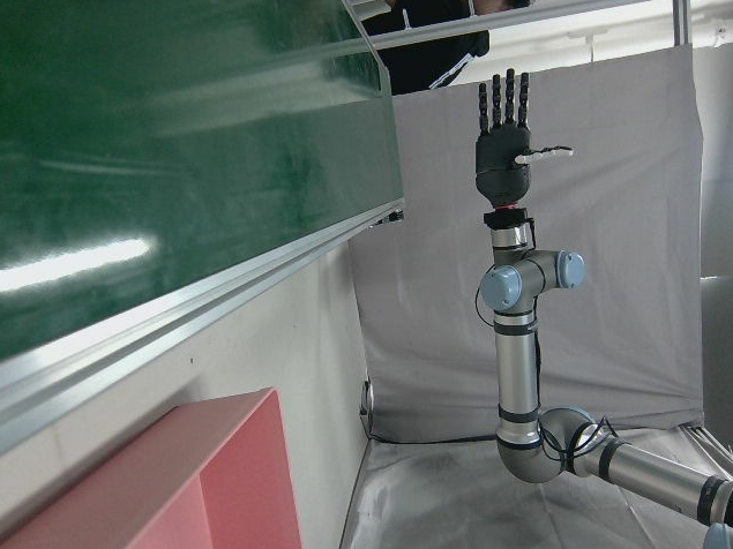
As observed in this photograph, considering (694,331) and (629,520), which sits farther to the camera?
(694,331)

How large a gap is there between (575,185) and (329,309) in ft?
2.422

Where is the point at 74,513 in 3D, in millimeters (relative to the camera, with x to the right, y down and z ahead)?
(-194, 159, 352)

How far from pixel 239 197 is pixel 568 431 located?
3.383ft

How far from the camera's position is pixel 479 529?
43.62 inches

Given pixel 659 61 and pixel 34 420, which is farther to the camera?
pixel 659 61

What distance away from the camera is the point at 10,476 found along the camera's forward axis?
1.132 ft

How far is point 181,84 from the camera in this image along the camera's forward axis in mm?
211

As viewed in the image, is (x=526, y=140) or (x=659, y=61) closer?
(x=526, y=140)

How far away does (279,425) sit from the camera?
559mm

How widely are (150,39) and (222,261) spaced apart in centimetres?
9.0

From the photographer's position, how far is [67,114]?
0.480 ft

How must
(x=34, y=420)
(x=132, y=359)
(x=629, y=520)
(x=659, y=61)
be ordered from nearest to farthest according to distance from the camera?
(x=34, y=420)
(x=132, y=359)
(x=629, y=520)
(x=659, y=61)

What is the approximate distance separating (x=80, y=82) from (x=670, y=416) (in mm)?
1661

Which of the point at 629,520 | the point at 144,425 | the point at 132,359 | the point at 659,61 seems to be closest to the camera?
the point at 132,359

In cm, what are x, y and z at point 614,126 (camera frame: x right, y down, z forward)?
(64.2, -38.4, 137.4)

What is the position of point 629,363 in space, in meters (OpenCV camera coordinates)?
(0.722, 0.246, 1.458)

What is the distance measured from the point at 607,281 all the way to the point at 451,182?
49.9 centimetres

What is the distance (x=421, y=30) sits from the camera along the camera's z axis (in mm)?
1393

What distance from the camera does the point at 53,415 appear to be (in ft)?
0.429

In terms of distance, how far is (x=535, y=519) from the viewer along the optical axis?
3.660 ft

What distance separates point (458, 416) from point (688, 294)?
700mm

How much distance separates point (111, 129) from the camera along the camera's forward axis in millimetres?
164
